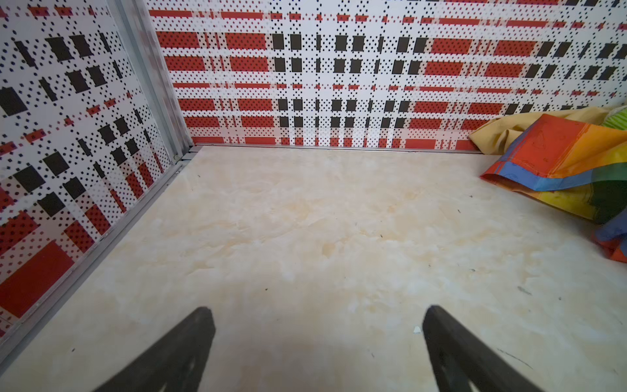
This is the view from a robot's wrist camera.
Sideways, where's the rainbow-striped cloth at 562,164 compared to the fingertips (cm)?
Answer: It's 36.0 cm right.
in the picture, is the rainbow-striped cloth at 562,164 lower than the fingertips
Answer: No.
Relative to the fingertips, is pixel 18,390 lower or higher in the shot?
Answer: Pixel 18,390 is lower in the shot.
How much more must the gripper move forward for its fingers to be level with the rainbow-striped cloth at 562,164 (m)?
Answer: The rainbow-striped cloth at 562,164 is 0.237 m ahead.
